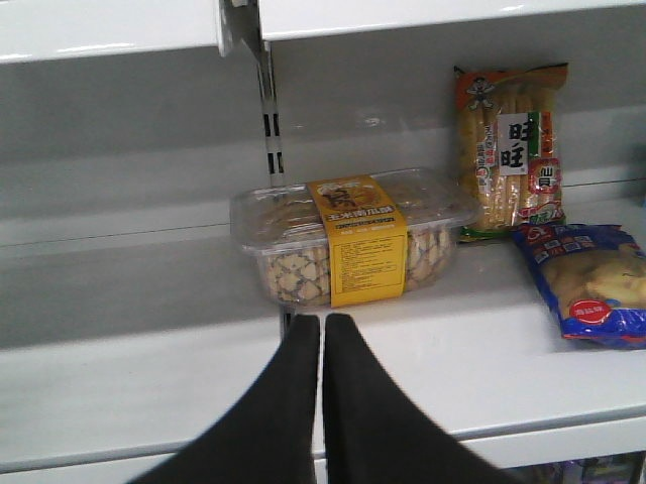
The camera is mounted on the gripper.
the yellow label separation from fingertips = 348 millimeters
